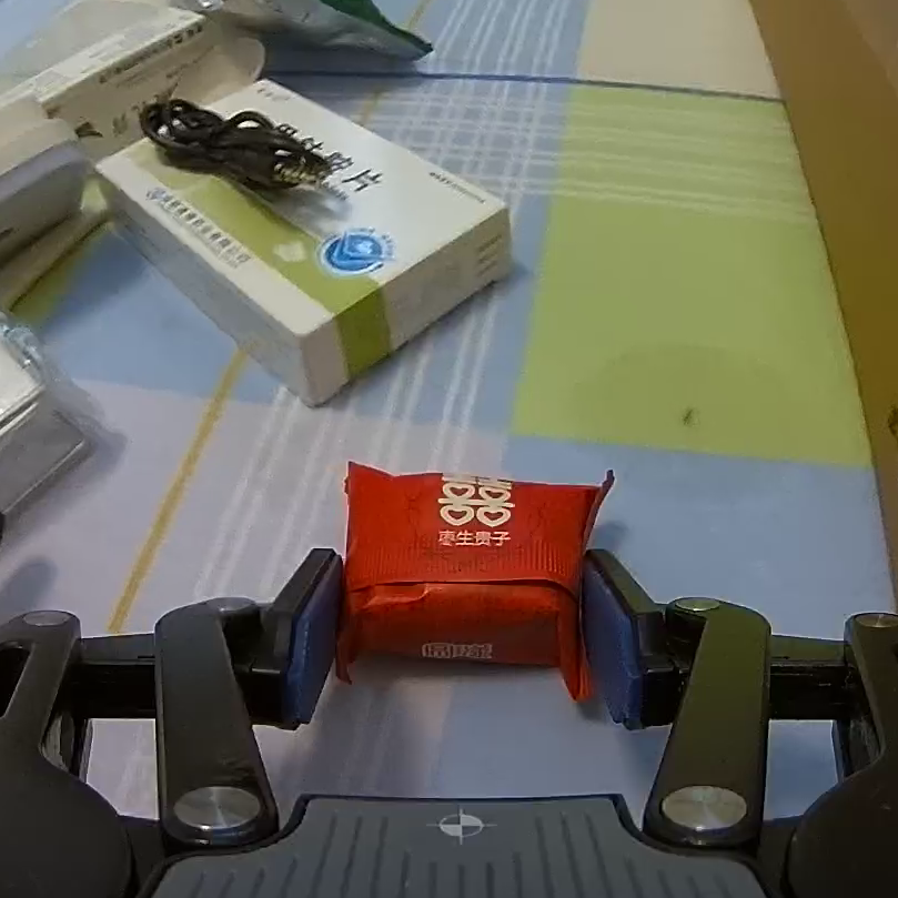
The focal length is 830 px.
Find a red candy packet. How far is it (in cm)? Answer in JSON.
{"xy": [458, 565], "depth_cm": 13.2}
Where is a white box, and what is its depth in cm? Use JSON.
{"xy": [316, 280], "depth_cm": 20.3}
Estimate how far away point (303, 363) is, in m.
0.197
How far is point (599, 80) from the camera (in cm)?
30.9
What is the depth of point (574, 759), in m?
0.146
